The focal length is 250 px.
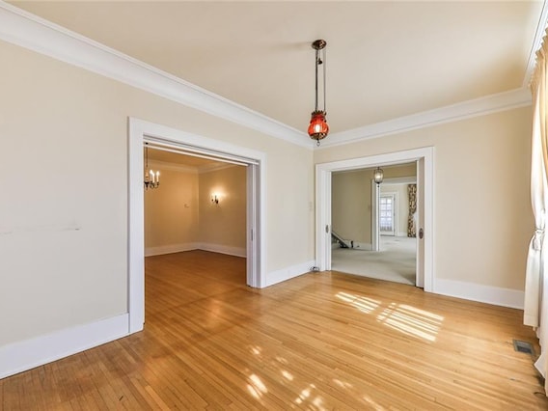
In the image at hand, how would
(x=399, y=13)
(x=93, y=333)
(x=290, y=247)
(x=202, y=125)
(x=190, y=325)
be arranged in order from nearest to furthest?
(x=399, y=13) → (x=93, y=333) → (x=190, y=325) → (x=202, y=125) → (x=290, y=247)

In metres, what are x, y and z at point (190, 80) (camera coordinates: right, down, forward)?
(-0.95, -1.42, 2.77)

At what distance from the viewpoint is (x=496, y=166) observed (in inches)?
132

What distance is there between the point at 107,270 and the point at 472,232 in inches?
179

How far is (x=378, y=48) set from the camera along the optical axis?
2260 mm

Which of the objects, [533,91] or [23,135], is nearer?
[23,135]

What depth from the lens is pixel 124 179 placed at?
243 cm

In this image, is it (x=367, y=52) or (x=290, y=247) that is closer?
(x=367, y=52)

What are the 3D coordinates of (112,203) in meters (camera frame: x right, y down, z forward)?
(-1.58, -0.02, 2.36)

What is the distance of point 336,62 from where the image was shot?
2460 mm

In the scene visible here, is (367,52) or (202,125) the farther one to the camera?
(202,125)

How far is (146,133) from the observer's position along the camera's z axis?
8.52ft

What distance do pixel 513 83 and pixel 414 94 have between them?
1.05 m

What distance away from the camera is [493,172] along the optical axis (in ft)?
11.1

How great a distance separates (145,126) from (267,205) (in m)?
2.15

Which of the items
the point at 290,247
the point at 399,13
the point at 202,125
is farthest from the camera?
the point at 290,247

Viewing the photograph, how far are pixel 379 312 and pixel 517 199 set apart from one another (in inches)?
89.9

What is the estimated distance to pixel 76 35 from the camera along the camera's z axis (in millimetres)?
2033

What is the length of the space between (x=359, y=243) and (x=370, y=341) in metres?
6.09

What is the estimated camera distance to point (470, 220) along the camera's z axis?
3538 millimetres

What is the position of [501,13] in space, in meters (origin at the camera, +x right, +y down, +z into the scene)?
(1.70, -1.43, 1.89)

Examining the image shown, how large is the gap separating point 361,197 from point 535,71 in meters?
5.73

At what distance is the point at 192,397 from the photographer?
1.66 meters
